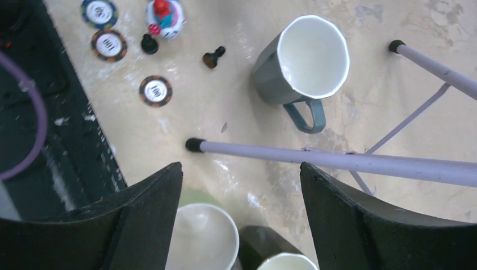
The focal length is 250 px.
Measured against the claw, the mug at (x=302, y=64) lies right.
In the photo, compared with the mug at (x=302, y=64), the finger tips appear lower.
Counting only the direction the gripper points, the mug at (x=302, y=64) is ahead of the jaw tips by 180 mm.
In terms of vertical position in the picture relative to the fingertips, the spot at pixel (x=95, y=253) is further down.
